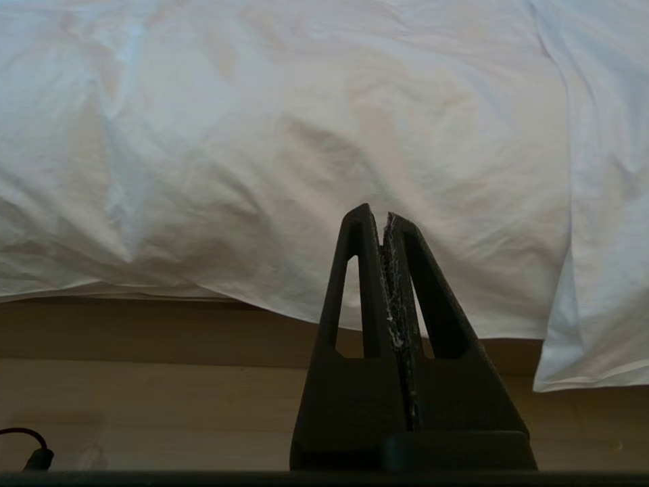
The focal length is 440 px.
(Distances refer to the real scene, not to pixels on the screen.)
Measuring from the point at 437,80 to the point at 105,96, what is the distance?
0.348m

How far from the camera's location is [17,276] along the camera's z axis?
0.556 meters

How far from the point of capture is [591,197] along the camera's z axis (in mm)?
400

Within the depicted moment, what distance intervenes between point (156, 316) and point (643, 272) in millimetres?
725

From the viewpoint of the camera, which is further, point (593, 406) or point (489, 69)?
point (593, 406)

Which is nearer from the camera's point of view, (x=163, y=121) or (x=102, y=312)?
(x=163, y=121)

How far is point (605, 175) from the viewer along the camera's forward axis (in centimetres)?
39.8

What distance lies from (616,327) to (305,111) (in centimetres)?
36.3

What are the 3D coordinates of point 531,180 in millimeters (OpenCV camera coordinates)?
(201, -60, 413)

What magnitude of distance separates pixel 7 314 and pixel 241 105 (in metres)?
0.671

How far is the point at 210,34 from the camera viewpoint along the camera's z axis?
54.0 centimetres

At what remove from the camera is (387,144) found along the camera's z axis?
0.434m

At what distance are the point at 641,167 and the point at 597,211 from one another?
55 millimetres

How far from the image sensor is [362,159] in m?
0.434

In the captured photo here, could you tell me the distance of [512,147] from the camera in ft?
1.380

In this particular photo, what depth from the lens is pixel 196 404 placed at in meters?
0.842

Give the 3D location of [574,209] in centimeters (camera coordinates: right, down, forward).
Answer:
(23.8, -3.2, 40.3)

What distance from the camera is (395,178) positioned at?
432mm

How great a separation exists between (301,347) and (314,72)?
1.718 feet

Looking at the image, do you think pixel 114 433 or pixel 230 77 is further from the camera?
pixel 114 433

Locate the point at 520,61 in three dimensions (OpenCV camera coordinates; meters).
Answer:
(0.222, -0.207, 0.484)
